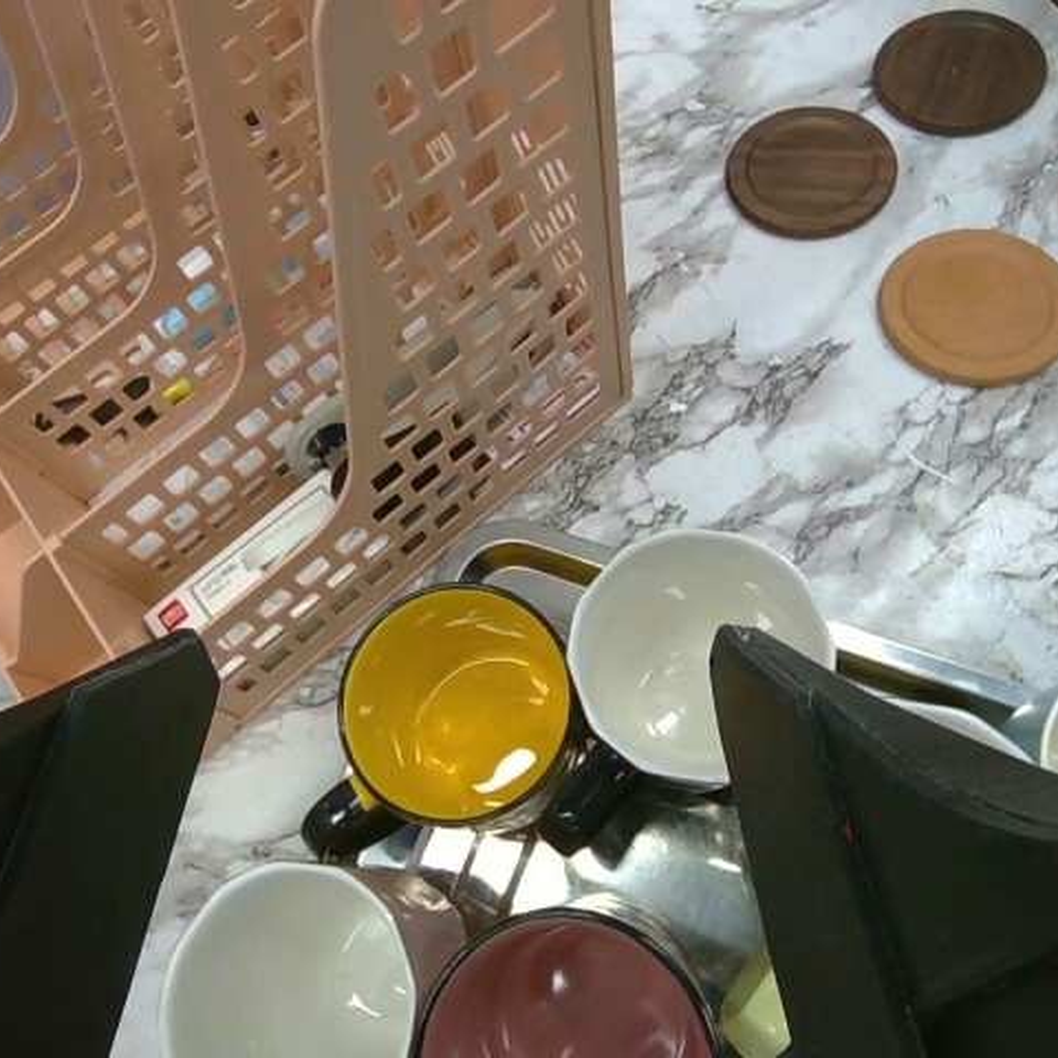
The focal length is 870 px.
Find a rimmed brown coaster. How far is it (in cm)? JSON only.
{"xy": [810, 175], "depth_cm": 46.8}
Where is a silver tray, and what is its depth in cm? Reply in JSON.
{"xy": [666, 860], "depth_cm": 35.8}
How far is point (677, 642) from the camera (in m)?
0.310
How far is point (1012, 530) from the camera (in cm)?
38.5
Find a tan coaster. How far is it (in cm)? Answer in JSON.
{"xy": [975, 303], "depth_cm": 42.3}
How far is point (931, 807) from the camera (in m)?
0.076
